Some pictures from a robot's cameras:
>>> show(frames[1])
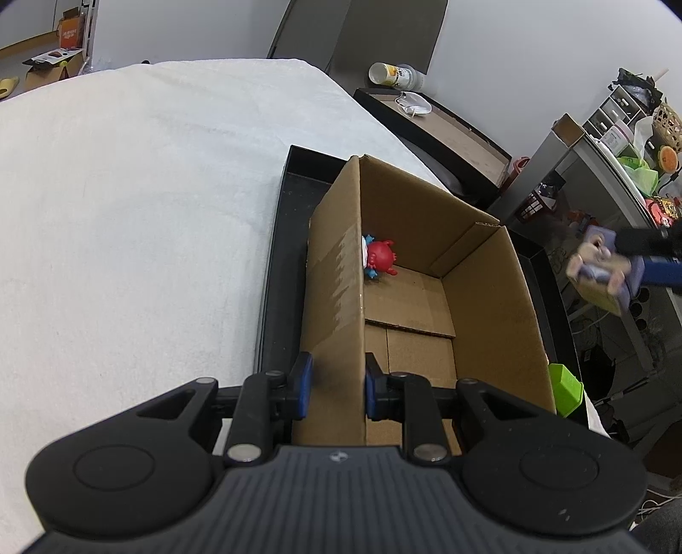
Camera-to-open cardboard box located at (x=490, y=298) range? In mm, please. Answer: 253
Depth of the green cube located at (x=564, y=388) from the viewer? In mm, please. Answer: 282
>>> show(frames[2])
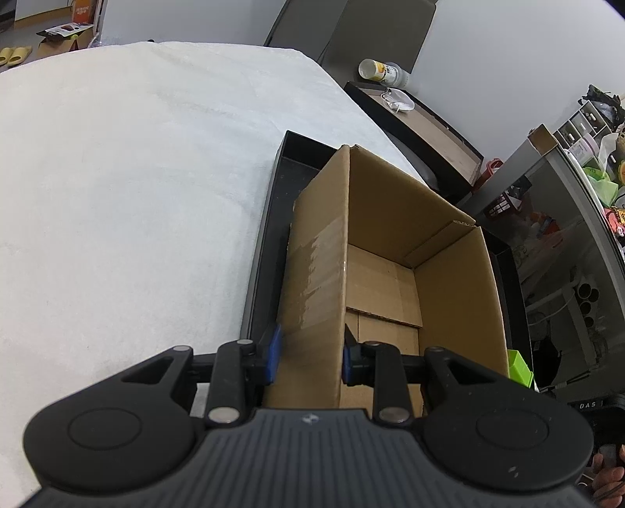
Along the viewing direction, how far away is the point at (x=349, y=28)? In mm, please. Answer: 582
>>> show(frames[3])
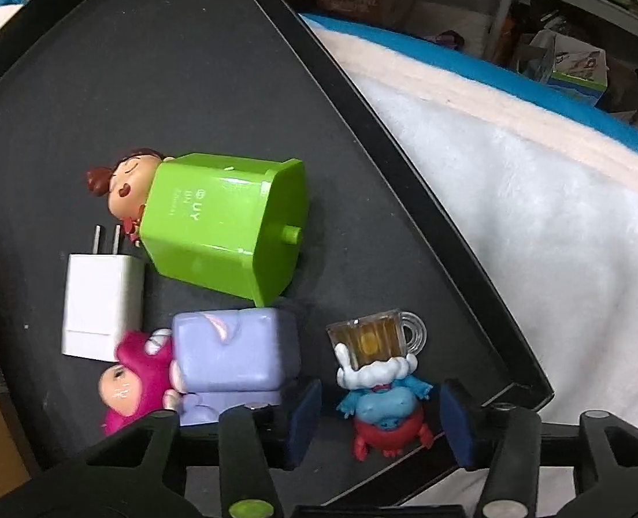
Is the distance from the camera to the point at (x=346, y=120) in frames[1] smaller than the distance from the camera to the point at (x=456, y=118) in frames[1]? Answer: Yes
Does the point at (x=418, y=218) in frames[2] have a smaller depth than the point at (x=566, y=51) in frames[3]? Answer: Yes
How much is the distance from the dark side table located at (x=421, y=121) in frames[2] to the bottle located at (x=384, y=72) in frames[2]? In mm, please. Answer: 188
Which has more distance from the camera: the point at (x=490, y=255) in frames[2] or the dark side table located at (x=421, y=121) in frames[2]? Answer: dark side table located at (x=421, y=121) in frames[2]
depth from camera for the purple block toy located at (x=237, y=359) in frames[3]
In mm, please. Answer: 138
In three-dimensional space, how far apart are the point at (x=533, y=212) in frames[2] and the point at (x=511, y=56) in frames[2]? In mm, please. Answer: 505
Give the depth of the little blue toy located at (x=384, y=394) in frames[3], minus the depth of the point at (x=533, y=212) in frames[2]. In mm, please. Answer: -475
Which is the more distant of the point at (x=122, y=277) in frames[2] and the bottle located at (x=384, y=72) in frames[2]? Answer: bottle located at (x=384, y=72) in frames[2]
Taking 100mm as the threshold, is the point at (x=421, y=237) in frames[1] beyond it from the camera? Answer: Yes
